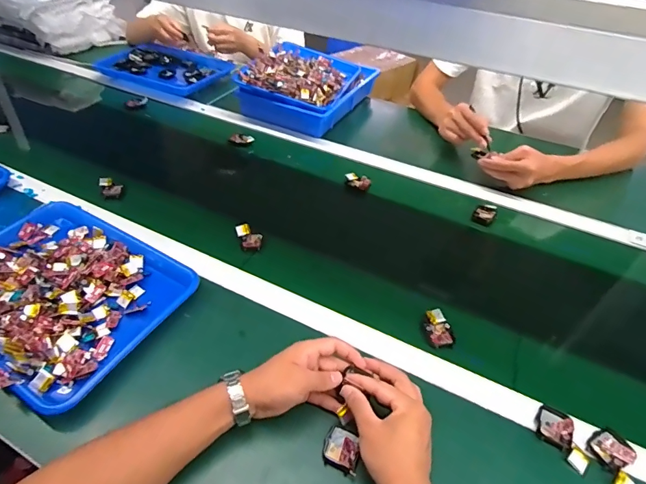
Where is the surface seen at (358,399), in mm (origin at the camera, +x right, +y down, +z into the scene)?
(37, 169, 444)

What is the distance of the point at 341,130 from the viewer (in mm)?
1128

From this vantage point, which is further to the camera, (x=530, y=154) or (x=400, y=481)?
(x=530, y=154)

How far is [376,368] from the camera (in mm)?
475

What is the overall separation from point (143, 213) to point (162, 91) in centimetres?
31.6

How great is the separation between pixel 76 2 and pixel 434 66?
998mm

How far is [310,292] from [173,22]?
820 millimetres

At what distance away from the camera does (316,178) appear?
81.1 centimetres

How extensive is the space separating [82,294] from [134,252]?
0.317 feet

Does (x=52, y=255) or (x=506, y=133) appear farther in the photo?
(x=506, y=133)

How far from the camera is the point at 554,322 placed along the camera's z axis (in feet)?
3.85

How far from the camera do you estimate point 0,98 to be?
1294 mm

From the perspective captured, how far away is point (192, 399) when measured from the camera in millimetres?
421

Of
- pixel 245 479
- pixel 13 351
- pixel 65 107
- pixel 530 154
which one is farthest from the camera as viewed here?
pixel 65 107

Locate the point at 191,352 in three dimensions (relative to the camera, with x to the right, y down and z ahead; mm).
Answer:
(-175, 146, 534)

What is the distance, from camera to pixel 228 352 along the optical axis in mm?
550

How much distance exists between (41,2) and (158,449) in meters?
1.19

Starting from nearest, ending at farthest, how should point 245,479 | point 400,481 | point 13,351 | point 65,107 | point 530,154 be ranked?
point 400,481, point 245,479, point 13,351, point 530,154, point 65,107

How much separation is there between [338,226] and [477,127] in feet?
1.09

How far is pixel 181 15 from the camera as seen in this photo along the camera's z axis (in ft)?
3.95

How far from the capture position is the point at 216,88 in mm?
1045

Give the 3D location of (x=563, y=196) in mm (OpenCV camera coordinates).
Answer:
(457, -86, 822)

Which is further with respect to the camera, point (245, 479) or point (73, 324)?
point (73, 324)
